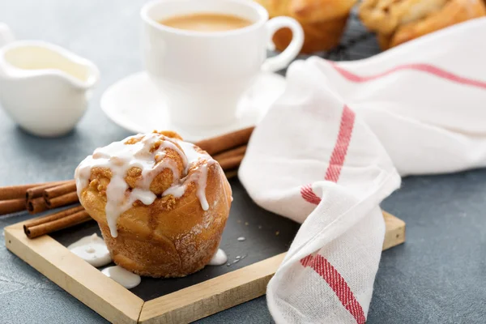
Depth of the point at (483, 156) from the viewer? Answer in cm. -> about 75.4 centimetres
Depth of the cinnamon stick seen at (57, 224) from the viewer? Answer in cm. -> about 63.5 centimetres
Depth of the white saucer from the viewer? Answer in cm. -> about 80.8 centimetres
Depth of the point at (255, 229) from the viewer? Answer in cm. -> about 65.1 centimetres
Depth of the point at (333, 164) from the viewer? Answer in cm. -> about 67.6 centimetres
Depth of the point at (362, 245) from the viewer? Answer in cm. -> about 60.3 centimetres
